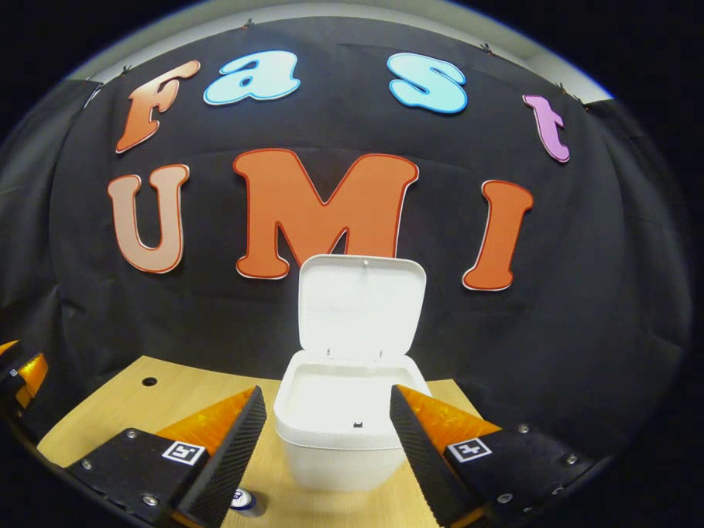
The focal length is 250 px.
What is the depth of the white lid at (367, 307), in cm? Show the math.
Real size ≈ 18.8 cm
Endpoints: (299, 304), (420, 311)
Apparent size = √((420 − 299)² + (311 − 304)²) = 121 px
Depth = focal length × real size ÷ apparent size = 250 × 18.8 ÷ 121 = 38.8 cm
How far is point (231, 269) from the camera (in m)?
0.510
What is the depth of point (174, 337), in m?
0.612
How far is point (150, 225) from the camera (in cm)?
47.0
